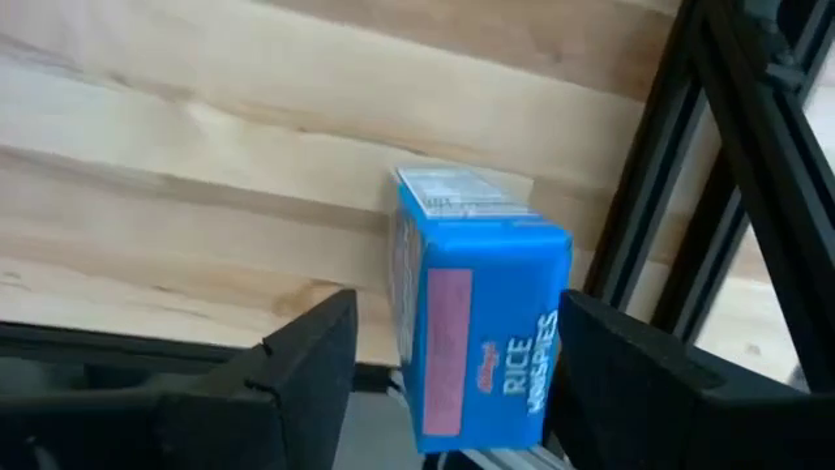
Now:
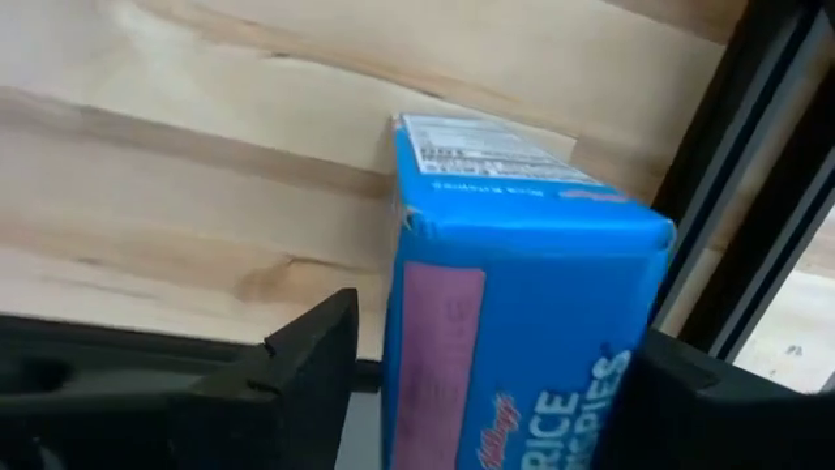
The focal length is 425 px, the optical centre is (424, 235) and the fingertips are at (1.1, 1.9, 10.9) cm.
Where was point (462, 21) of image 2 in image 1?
[439, 98]
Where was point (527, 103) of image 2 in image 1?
[493, 155]
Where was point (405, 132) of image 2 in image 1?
[404, 185]
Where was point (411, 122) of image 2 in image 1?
[406, 176]
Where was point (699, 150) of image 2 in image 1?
[633, 183]
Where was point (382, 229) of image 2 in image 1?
[383, 255]
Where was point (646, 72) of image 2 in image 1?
[584, 126]
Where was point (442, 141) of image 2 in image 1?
[433, 192]
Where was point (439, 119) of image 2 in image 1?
[426, 172]
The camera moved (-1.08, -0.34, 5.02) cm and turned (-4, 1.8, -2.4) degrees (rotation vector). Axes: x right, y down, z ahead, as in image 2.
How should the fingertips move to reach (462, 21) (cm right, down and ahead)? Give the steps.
In image 1: (439, 98)
Lens distortion: small
Without the rotation = (439, 98) rotated by (4, -1.8, 2.4) degrees = (432, 65)
Shift in y = 65 - 21 = 44 px
Pixels from centre = 65 - 235 = -170 px
Depth = (focal length × move down - pixels from centre × move ahead) / shift = (425 × (-0.34) - (-170) × 5.02) / 44 = (-144.5 - (-853.4)) / 44 = 708.9 / 44 = 16.1 cm
Right of the camera = (x - centre x) × depth / focal length = (462 - 424) × 16.1 / 425 = 1.4 cm
Down from the camera = (y - centre y) × depth / focal length = (21 - 235) × 16.1 / 425 = -8.1 cm
Offset = (right, down, depth) - fingertips = (1.4, -8.1, 16.1) - (1.1, 1.9, 10.9) = (0.3, -10.0, 5.2) cm
Would the fingertips close on that exact spot? no
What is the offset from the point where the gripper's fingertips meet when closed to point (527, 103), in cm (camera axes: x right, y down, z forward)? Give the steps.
In image 1: (493, 155)
Lens distortion: small
Without the rotation = (493, 155) rotated by (4, -1.8, 2.4) degrees = (484, 127)
Shift in x = 484 - 527 = -43 px
Pixels from centre = 484 - 424 = 60 px
Depth = (focal length × move right - pixels from centre × move ahead) / shift = (425 × (-1.08) - 60 × 5.02) / (-43) = (-459 - 301.2) / (-43) = -760.2 / (-43) = 17.7 cm
Right of the camera = (x - centre x) × depth / focal length = (527 - 424) × 17.7 / 425 = 4.3 cm
Down from the camera = (y - centre y) × depth / focal length = (103 - 235) × 17.7 / 425 = -5.5 cm
Offset = (right, down, depth) - fingertips = (4.3, -5.5, 17.7) - (1.1, 1.9, 10.9) = (3.2, -7.4, 6.8) cm
Would the fingertips close on that exact spot? no
